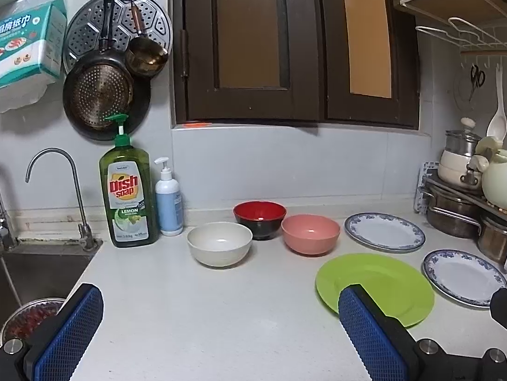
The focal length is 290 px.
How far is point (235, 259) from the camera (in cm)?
52.0
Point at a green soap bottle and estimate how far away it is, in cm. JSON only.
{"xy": [125, 167], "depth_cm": 55.7}
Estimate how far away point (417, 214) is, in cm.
73.3
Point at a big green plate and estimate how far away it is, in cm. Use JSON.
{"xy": [400, 290], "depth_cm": 41.0}
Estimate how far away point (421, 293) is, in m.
0.38
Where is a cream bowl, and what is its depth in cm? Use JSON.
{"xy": [204, 238], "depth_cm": 59.2}
